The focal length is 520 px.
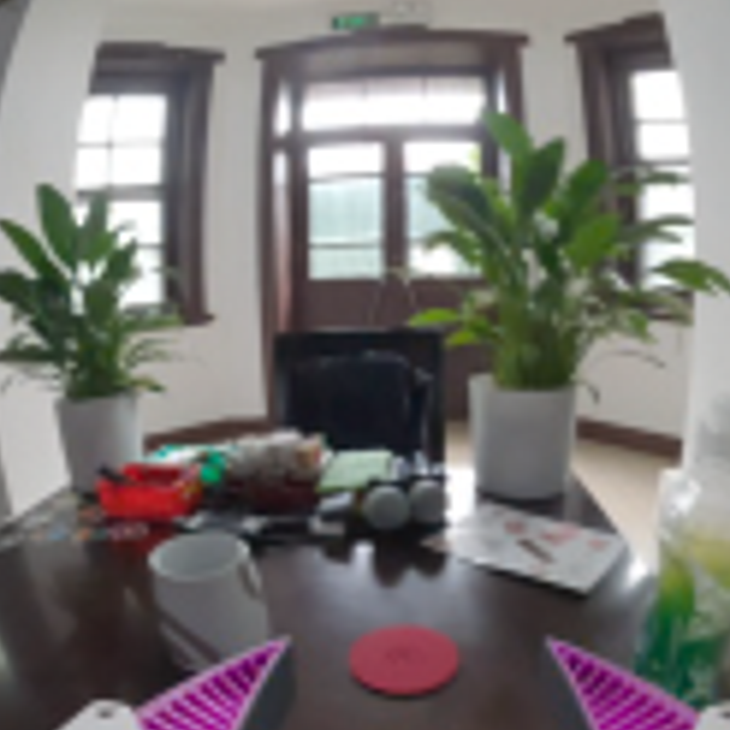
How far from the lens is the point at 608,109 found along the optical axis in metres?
2.916

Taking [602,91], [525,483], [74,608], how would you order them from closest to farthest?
[74,608] < [525,483] < [602,91]

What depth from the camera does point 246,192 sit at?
340.3cm

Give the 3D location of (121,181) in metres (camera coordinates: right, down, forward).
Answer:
(-1.676, -1.312, 3.120)

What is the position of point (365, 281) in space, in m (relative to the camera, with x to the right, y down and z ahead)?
(-0.007, -0.604, 3.719)

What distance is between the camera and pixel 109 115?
293.7 centimetres

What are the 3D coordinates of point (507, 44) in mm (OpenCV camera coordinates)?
(893, -2255, 2958)

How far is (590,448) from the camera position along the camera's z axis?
321.2 cm

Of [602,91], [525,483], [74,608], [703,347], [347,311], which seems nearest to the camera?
[74,608]

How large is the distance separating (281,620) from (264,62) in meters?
3.691

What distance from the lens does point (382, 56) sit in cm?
318.0

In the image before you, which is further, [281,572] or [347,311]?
[347,311]

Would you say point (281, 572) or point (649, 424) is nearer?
point (281, 572)

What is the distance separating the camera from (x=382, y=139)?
3.489 m

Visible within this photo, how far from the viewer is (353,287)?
374.1cm

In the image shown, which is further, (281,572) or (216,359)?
(216,359)

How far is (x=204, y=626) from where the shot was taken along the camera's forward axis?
1.085 feet

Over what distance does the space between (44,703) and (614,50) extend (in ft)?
13.346

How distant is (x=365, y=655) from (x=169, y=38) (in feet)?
12.689

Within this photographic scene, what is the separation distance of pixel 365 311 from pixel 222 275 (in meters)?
1.052

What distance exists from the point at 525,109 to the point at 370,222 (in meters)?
1.357

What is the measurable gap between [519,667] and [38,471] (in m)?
1.600

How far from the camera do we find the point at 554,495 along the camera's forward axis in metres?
0.692
